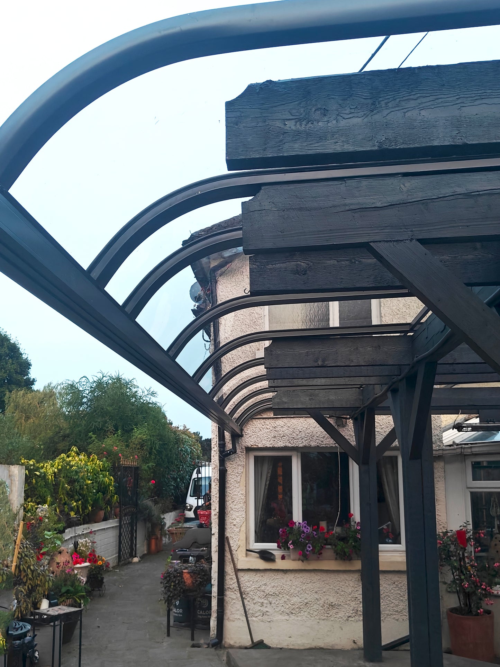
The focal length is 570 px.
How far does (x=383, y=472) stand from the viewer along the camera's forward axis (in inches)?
293

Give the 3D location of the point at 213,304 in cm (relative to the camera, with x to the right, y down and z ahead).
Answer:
(-51, -40, 788)

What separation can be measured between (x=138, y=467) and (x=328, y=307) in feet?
27.3

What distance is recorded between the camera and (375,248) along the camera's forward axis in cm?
180

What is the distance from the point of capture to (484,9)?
1.33 m

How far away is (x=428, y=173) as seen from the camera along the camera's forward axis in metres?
1.88

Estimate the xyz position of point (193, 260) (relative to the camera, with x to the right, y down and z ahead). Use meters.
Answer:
(-0.24, -0.31, 2.42)

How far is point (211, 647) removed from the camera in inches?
271

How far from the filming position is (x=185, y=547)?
9016mm

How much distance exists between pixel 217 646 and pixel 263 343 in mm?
3738

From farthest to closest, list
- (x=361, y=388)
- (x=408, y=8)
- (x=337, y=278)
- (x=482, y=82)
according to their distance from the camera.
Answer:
(x=361, y=388) → (x=337, y=278) → (x=482, y=82) → (x=408, y=8)

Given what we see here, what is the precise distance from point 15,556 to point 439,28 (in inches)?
254

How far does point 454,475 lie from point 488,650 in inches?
75.0

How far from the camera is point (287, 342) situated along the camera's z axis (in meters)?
4.36

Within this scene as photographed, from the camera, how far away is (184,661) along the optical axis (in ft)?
20.7

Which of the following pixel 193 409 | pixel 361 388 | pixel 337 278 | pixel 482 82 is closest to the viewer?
pixel 482 82

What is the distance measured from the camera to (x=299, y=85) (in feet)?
5.62

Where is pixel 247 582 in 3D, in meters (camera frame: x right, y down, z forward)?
(-0.03, 3.06, 7.02)

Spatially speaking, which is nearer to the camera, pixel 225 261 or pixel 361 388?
pixel 361 388

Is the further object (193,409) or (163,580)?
(163,580)

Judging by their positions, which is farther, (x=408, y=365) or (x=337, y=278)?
(x=408, y=365)

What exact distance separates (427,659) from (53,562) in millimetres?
5717

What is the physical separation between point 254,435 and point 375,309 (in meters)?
2.29
